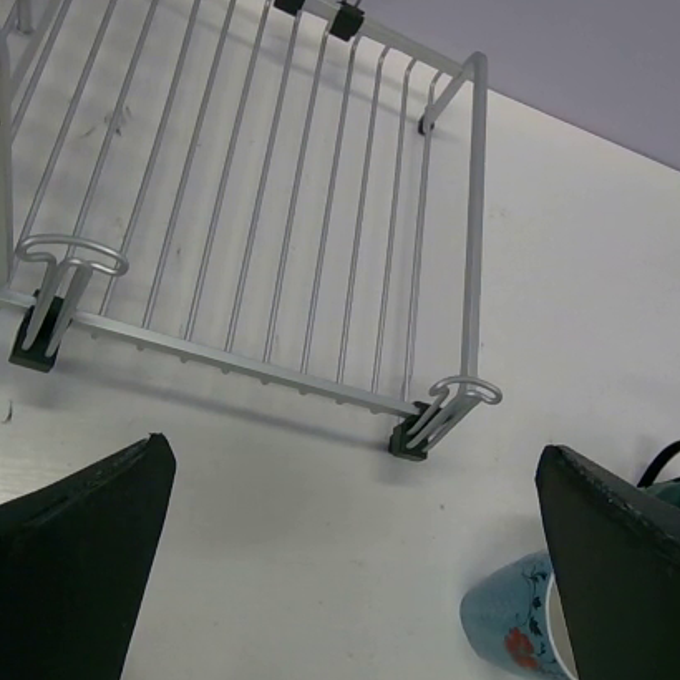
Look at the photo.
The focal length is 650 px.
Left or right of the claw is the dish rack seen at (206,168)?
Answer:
left
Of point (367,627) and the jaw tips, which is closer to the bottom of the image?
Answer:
point (367,627)
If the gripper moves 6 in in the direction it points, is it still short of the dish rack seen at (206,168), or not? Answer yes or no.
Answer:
yes
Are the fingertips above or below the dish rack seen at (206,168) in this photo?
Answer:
below
